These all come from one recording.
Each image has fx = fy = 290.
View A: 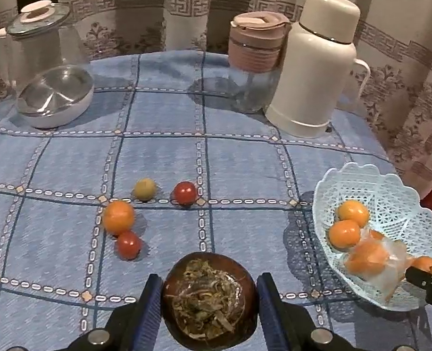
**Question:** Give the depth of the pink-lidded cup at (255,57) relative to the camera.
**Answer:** 0.422 metres

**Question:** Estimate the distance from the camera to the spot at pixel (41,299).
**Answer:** 0.253 metres

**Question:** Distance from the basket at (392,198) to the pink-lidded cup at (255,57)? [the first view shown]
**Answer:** 0.300 metres

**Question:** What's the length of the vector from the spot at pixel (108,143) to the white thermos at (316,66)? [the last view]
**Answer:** 0.337 metres

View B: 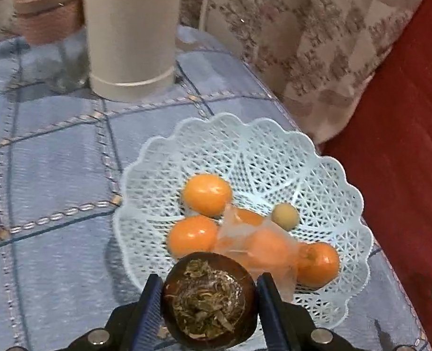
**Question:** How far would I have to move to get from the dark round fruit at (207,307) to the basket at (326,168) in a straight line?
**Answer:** 0.218 metres

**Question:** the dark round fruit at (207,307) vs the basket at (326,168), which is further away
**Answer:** the basket

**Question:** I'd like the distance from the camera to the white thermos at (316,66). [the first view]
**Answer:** 0.404 metres

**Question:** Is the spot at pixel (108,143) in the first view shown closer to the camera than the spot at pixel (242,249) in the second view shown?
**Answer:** nope

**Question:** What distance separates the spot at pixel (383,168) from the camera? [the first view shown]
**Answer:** 0.475 metres

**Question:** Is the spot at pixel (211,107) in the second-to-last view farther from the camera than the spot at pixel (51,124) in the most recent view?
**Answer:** yep

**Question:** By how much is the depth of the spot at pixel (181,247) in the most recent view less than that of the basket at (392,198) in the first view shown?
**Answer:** 0.154 metres

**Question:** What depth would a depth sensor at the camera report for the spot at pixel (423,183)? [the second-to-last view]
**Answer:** 0.926 metres

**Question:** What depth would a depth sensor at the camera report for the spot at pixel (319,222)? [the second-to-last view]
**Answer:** 0.341 metres

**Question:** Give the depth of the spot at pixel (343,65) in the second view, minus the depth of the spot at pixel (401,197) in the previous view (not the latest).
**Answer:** 0.415 metres

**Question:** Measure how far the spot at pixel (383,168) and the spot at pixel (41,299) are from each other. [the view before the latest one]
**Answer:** 0.567 metres

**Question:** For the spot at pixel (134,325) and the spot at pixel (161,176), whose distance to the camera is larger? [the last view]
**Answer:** the spot at pixel (161,176)

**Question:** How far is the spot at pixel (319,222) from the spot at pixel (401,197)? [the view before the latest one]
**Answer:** 0.160 metres

